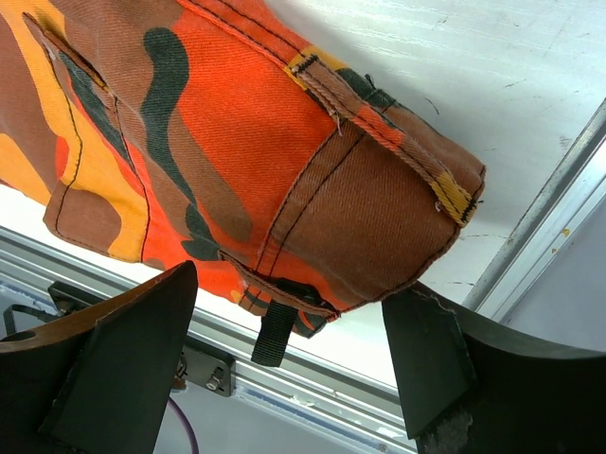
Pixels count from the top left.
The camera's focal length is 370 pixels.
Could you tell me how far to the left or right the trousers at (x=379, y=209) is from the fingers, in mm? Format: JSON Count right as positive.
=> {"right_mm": 28}
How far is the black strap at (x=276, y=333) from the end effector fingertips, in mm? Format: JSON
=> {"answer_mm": 37}
